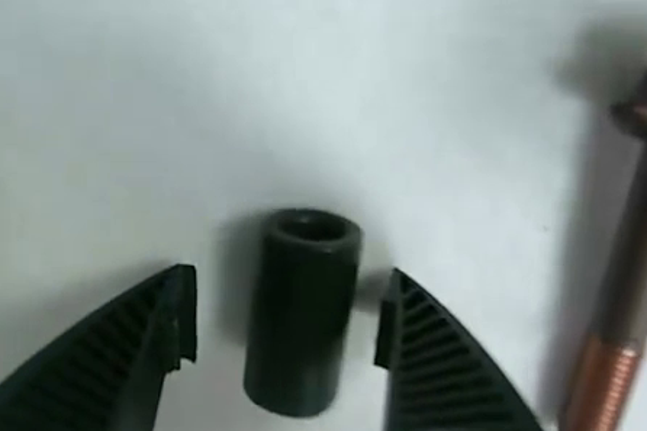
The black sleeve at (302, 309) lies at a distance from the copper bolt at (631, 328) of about 6.1 centimetres.
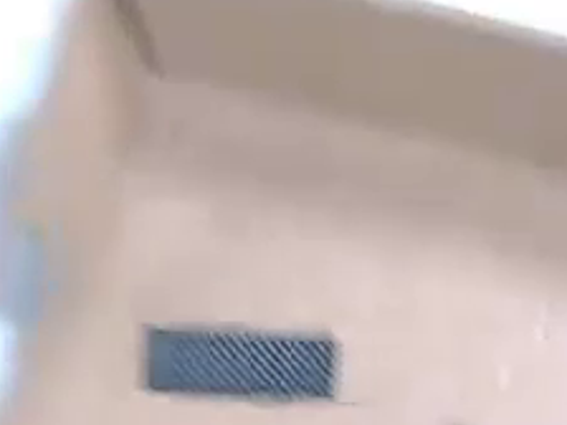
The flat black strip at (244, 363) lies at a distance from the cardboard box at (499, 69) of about 9.9 centimetres.
